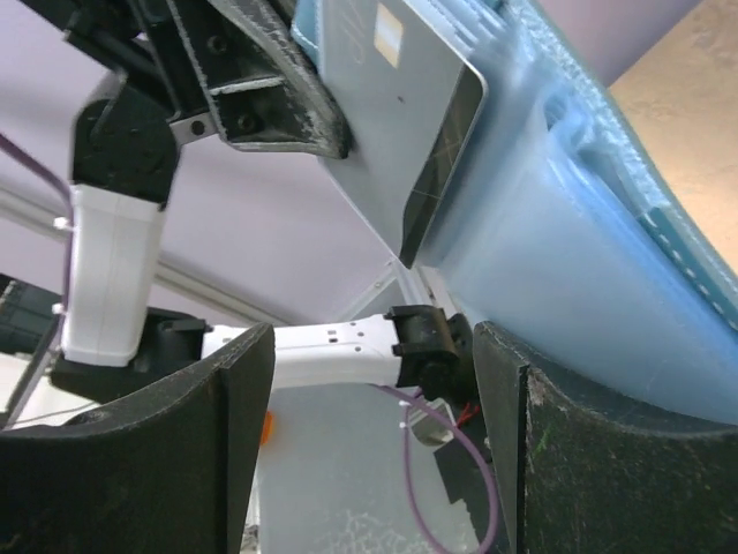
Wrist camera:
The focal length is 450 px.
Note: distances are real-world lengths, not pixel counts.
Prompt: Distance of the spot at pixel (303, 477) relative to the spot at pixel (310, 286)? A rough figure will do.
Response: 0.31 m

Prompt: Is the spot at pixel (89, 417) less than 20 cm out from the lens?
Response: yep

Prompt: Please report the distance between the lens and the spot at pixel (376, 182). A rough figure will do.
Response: 0.14 m

